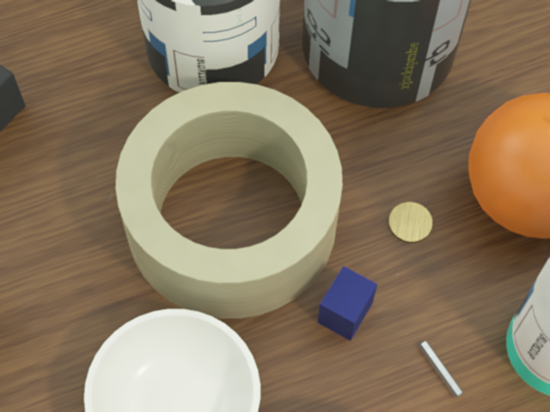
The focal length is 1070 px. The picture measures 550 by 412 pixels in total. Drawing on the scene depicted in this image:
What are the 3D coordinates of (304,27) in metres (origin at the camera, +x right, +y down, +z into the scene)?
(0.016, -0.097, 0.582)

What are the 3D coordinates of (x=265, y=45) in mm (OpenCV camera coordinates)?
(-5, -85, 568)

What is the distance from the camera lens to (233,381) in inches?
20.23

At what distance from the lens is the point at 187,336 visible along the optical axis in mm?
520

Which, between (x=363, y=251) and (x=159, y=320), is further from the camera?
(x=363, y=251)

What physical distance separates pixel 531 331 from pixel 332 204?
0.359ft

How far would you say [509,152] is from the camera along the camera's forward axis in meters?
0.513

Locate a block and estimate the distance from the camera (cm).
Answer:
(346,303), 51.5 cm

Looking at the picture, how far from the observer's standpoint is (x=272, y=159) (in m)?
0.568

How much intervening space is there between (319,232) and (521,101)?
0.121m

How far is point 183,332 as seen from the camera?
519 mm

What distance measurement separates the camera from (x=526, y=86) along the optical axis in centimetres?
60.1

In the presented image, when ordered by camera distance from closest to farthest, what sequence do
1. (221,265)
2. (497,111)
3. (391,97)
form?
1. (221,265)
2. (497,111)
3. (391,97)

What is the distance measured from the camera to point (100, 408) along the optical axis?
1.638 ft

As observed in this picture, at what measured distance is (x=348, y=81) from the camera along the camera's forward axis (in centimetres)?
57.1

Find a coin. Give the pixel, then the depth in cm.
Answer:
(410, 222), 56.1 cm

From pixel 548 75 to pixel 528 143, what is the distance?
10.9cm

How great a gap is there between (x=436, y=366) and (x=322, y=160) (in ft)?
0.376
